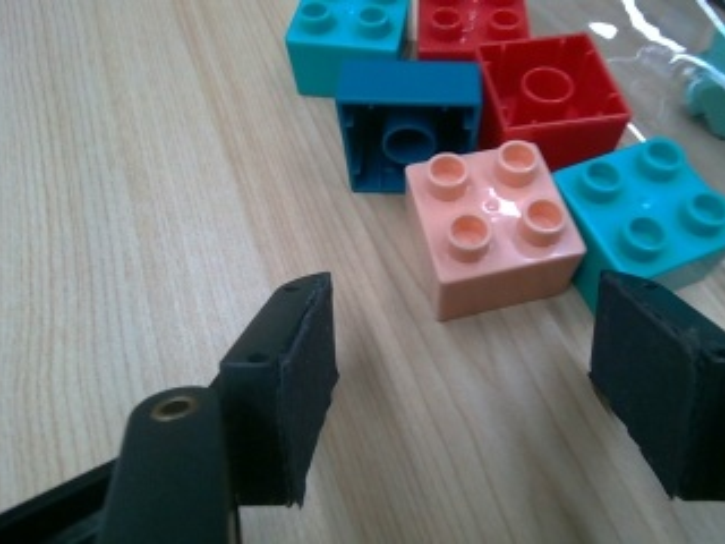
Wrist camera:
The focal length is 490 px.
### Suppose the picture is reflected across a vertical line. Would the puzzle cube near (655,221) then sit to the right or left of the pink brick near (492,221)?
left

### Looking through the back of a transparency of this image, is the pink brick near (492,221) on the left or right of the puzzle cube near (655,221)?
right

